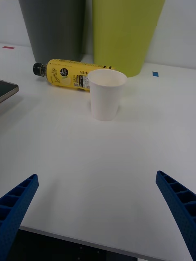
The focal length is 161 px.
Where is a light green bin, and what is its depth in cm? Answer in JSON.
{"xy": [125, 32], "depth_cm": 39.9}
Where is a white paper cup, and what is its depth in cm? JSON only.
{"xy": [106, 94], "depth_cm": 27.6}
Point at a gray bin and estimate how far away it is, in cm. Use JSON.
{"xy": [52, 25], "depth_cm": 41.5}
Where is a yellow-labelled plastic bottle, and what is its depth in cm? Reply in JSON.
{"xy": [70, 74], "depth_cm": 37.4}
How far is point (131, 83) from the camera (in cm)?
46.0
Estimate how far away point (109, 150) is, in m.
0.268
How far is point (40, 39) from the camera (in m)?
0.447
